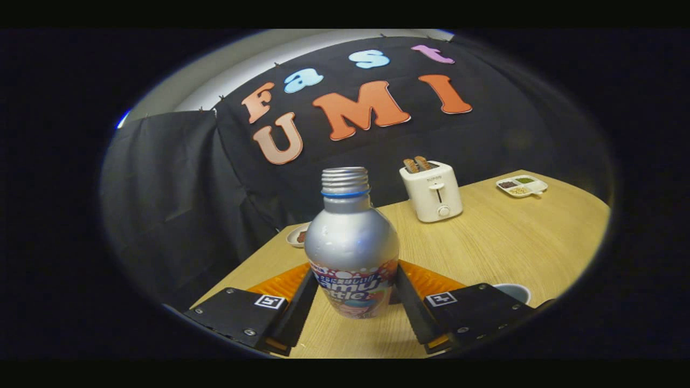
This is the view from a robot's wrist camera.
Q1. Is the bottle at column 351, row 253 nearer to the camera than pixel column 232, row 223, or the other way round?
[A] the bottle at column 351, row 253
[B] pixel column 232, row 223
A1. [A]

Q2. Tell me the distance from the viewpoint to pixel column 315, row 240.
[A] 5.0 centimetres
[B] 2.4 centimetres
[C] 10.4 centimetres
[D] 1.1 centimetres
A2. [C]

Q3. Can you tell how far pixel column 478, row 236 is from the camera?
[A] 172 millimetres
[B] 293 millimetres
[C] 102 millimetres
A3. [B]

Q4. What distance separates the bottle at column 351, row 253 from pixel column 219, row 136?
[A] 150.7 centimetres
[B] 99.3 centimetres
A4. [A]

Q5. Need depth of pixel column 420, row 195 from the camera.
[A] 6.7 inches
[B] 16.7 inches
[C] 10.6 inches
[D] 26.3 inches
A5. [B]

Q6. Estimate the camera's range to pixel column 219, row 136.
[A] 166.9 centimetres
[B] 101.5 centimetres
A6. [B]

